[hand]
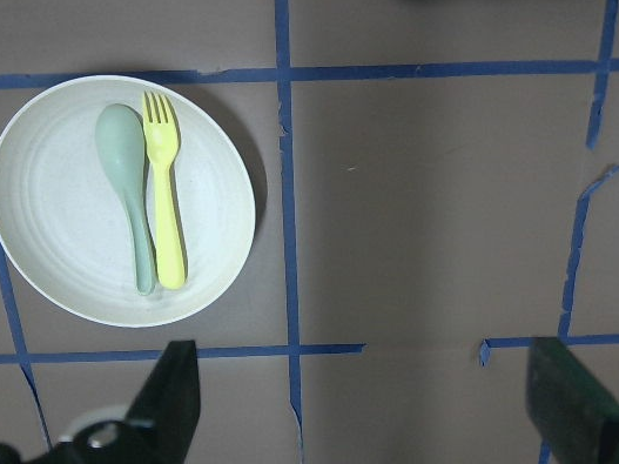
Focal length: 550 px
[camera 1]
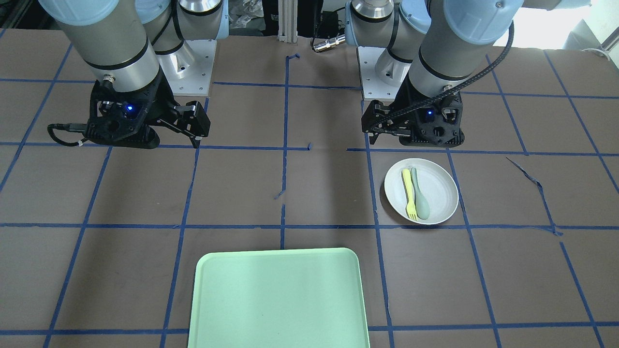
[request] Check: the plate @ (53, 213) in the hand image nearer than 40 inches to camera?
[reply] Yes
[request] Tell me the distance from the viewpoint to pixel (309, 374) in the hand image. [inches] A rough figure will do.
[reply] Approx. 20 inches
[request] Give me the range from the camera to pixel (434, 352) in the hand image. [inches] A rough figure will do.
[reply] Approx. 19 inches
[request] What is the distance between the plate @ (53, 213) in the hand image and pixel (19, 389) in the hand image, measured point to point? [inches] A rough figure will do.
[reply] Approx. 7 inches
